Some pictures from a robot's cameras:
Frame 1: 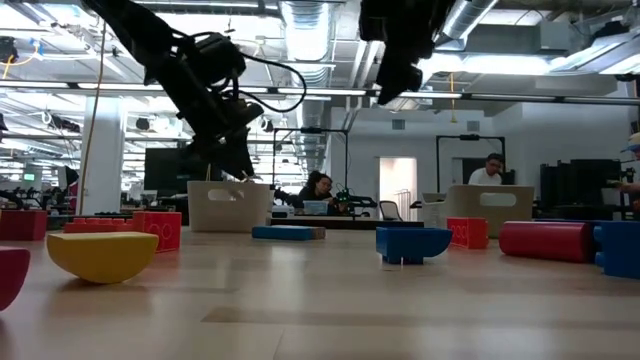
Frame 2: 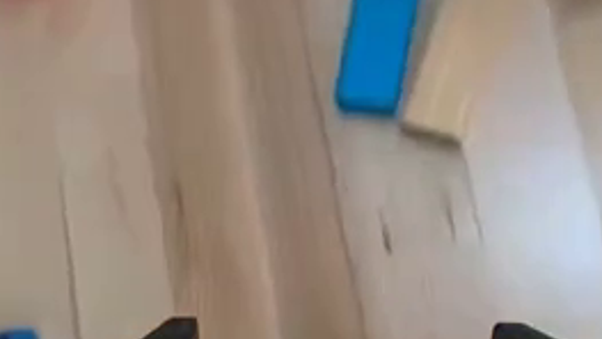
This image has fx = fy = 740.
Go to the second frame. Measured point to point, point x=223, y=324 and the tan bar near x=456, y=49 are 0.150 m apart.
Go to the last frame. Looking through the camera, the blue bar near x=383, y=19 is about 0.309 m away.
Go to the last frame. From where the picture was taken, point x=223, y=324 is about 0.309 m away.
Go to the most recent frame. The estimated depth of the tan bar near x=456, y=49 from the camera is 0.313 m.
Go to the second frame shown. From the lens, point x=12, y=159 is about 0.343 m away.
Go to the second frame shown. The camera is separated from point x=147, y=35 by 0.342 m.
